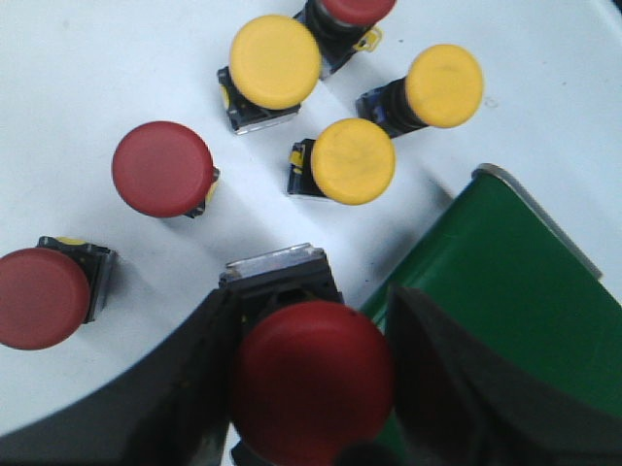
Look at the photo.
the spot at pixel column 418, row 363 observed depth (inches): 4
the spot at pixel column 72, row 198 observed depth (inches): 10
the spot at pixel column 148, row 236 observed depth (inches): 10
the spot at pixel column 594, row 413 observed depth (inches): 3
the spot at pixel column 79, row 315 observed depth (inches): 7
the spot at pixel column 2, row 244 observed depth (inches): 10
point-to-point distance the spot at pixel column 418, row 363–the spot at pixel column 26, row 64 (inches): 10
